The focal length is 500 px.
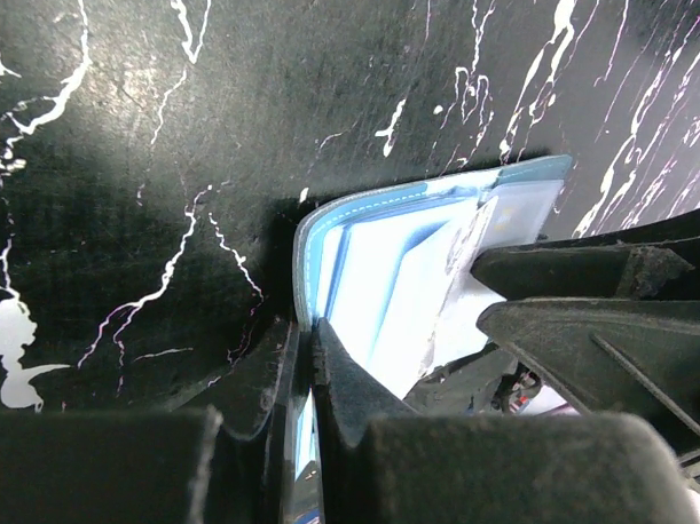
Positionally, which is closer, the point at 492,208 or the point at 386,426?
the point at 386,426

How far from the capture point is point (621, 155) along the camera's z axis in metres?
0.29

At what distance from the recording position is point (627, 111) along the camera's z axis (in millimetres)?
259

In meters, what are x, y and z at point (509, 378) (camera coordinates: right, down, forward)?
(0.128, 0.094, 0.410)

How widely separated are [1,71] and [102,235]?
1.31 inches

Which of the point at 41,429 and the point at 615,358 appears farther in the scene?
the point at 615,358

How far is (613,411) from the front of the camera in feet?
0.60

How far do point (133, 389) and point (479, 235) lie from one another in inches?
5.48

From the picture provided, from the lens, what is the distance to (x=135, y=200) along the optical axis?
0.303 feet

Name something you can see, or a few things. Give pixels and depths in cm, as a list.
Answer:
- card holder [407,262]: 17.2 cm

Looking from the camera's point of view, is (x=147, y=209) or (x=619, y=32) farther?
(x=619, y=32)

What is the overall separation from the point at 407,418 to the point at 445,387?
0.29 m

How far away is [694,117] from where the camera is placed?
0.36 m

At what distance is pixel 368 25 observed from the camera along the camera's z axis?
0.364 feet

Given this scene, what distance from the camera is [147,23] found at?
7.8 centimetres

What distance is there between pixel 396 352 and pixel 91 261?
5.37 inches

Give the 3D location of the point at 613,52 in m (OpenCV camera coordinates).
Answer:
(0.107, -0.086, 0.210)

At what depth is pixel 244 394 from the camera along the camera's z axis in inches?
3.38
